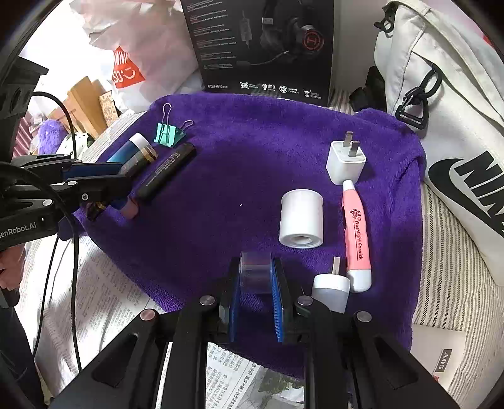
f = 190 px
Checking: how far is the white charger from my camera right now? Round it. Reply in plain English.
It's roughly 13 cm from the lens.
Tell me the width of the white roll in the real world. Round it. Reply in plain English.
About 3 cm, judging by the image.
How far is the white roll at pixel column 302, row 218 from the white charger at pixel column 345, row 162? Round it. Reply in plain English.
Roughly 6 cm in a straight line.
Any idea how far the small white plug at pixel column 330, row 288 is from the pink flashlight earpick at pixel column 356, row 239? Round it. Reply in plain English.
Approximately 4 cm.
